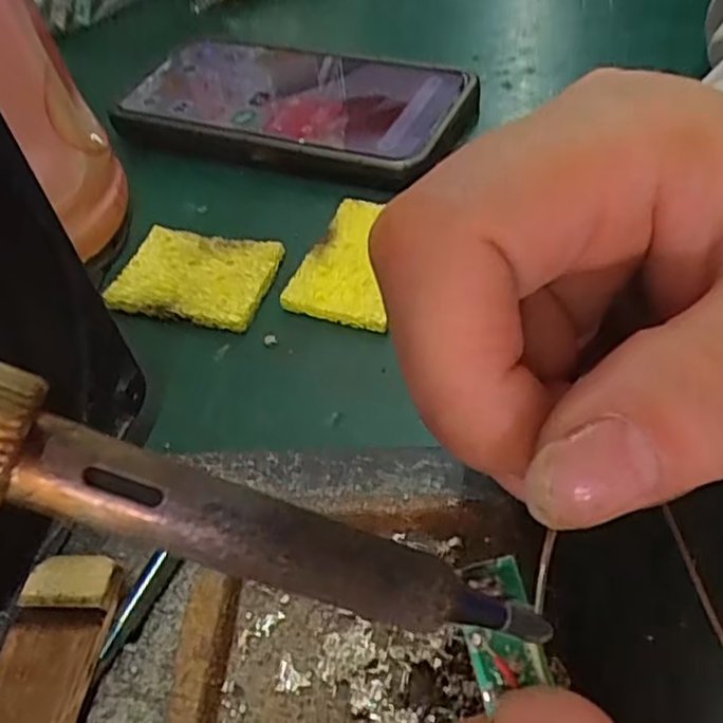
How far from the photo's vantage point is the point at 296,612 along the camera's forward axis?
0.17 metres

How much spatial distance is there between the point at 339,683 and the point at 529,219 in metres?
0.11

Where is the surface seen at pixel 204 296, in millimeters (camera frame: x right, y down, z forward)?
(-54, -22, 248)

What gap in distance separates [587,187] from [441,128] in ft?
0.65

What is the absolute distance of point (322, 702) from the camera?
0.520 ft

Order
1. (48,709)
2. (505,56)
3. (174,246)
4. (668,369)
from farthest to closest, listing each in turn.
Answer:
(505,56)
(174,246)
(48,709)
(668,369)

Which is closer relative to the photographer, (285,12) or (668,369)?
(668,369)

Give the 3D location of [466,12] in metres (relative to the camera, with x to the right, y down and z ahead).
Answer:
(0.056, -0.187, 0.385)

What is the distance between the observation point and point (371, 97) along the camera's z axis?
304mm

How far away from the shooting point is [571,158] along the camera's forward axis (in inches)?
3.80

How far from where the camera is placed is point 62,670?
0.15 meters

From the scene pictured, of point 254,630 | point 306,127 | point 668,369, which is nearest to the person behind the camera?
point 668,369

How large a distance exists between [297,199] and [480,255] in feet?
0.68

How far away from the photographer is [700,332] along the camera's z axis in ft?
0.32

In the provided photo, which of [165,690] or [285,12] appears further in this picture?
[285,12]

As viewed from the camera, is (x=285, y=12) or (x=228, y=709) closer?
(x=228, y=709)

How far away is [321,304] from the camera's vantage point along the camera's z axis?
9.33 inches

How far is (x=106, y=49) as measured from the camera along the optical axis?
1.314ft

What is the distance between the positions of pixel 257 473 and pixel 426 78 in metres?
0.20

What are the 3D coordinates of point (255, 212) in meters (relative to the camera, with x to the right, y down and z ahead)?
(-0.042, -0.059, 0.287)

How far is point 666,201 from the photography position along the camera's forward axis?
0.336ft

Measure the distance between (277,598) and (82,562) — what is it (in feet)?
0.15

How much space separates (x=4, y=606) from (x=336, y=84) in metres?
0.24
